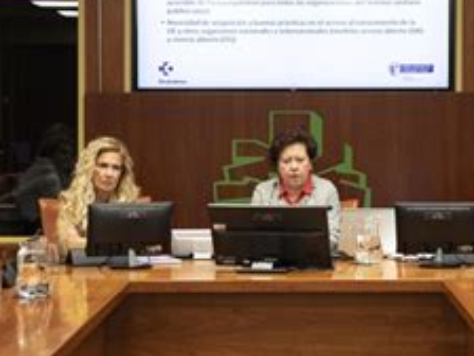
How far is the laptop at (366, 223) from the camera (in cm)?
580.1
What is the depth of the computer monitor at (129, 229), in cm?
534.8
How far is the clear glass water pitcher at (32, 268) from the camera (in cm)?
431.2
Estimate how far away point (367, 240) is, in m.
5.570
